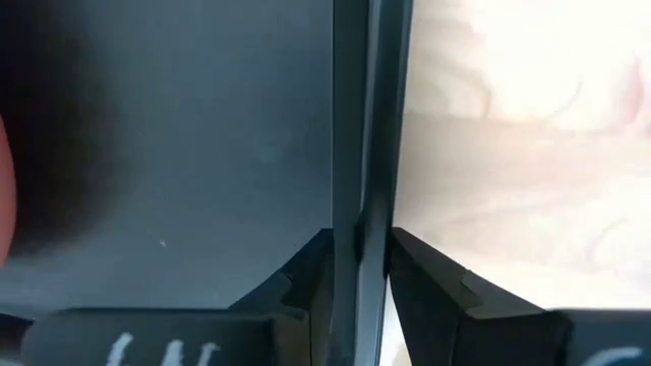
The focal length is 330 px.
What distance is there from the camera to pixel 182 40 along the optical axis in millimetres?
109

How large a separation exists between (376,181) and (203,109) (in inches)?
2.60

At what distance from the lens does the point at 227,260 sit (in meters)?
0.138

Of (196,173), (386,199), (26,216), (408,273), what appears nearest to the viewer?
(408,273)

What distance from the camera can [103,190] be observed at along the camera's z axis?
5.41 inches

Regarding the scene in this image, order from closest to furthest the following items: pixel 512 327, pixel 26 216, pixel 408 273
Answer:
1. pixel 512 327
2. pixel 408 273
3. pixel 26 216

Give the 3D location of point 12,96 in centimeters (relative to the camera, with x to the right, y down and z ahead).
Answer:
(-12.4, -3.5, 12.8)

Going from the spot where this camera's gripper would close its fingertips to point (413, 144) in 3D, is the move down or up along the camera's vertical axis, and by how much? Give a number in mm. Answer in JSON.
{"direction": "up", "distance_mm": 31}

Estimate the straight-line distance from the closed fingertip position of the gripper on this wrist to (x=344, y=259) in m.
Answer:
0.013

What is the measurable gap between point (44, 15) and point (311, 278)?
134mm

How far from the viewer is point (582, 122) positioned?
0.298ft

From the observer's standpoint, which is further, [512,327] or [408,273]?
[408,273]

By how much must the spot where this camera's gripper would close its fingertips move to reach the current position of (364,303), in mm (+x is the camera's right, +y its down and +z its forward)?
(3, 26, 12)

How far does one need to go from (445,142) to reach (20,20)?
0.155 m

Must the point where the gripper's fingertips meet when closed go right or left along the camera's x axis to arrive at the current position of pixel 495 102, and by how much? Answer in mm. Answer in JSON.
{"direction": "right", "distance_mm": 38}

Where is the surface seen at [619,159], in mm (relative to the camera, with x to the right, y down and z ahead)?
(83, -7, 92)

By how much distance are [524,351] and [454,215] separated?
0.243 ft

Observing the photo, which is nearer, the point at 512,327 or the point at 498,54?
the point at 512,327

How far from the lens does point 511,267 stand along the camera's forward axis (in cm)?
11.5

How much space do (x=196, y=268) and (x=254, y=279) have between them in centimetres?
2.7

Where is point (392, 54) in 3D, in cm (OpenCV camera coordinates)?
(1.8, -3.7, 9.3)

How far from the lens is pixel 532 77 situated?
0.089 meters

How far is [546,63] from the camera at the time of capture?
0.087m

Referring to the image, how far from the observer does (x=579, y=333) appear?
0.113ft

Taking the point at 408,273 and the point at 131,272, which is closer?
the point at 408,273

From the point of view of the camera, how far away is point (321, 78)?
0.104 metres

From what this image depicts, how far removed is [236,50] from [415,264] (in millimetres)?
86
